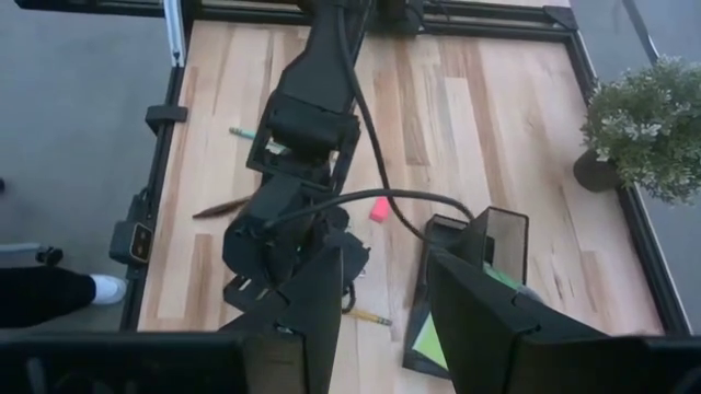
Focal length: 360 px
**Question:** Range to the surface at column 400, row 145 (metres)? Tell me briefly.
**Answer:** Looking through the camera, the surface at column 400, row 145 is about 0.582 metres away.

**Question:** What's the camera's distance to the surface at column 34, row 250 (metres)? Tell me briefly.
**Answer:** The surface at column 34, row 250 has a depth from the camera of 1.198 metres.

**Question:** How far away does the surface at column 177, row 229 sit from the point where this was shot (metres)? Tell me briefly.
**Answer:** The distance from the camera to the surface at column 177, row 229 is 0.489 metres.

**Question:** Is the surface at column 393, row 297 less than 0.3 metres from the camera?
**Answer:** Nope.

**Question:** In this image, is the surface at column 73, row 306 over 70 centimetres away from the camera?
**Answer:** Yep.

